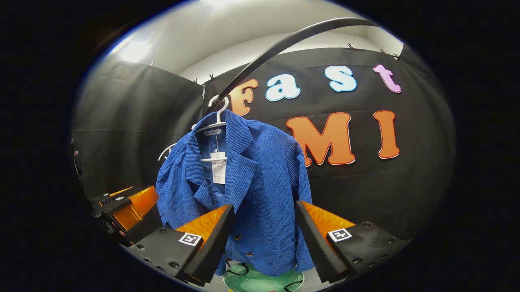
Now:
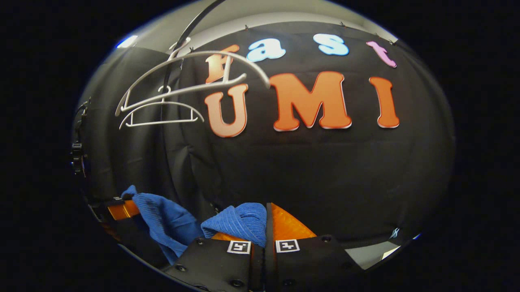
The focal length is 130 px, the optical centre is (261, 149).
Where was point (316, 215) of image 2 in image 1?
hidden
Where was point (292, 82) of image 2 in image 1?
[306, 125]
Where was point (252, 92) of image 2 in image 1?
hidden
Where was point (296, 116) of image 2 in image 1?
[309, 156]
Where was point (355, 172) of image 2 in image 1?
[357, 198]
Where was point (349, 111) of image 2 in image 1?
[353, 148]
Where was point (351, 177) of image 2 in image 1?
[354, 202]
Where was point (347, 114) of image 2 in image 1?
[351, 151]
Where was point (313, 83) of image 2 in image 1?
[323, 126]
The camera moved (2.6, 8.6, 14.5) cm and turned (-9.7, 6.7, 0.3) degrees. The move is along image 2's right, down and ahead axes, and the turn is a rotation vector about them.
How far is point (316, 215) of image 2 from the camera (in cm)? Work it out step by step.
In image 1: hidden, so can't triangulate
Estimated depth ~ 58.8 cm
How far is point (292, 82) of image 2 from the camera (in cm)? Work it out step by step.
In image 1: (306, 125)
Lens distortion: too large to triangulate
Estimated depth ~ 53.3 cm
